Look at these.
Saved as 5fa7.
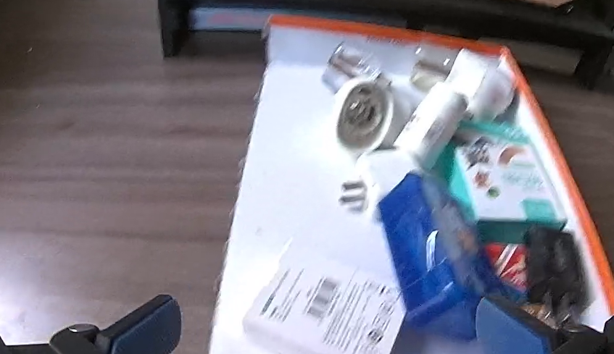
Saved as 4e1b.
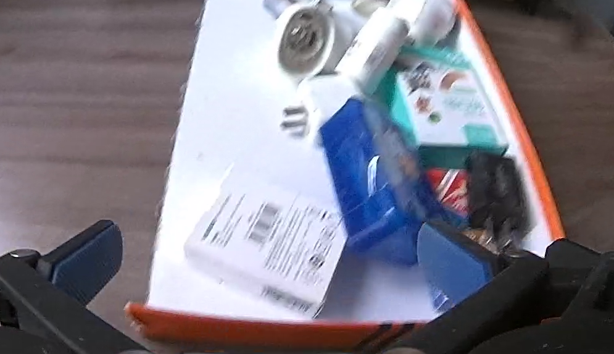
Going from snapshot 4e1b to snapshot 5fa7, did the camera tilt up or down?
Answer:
up
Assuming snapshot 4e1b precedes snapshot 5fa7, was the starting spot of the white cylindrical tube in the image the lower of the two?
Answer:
no
